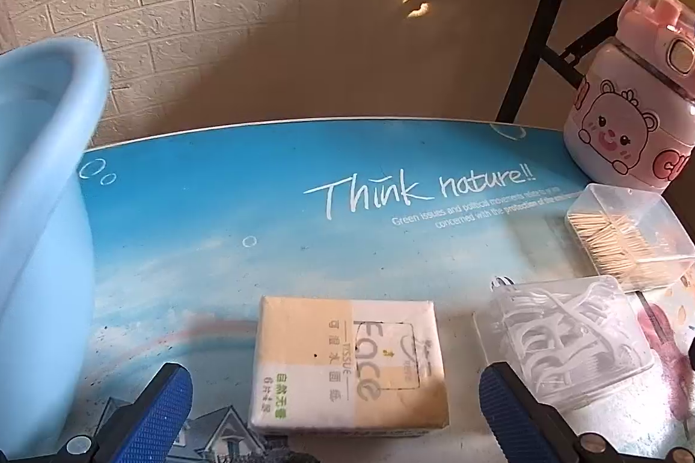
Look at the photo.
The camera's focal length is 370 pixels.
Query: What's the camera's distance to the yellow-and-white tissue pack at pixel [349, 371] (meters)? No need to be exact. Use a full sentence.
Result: The depth of the yellow-and-white tissue pack at pixel [349, 371] is 0.11 m.
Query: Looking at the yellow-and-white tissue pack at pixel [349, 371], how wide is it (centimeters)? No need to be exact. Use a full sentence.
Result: The yellow-and-white tissue pack at pixel [349, 371] has a width of 6 cm.
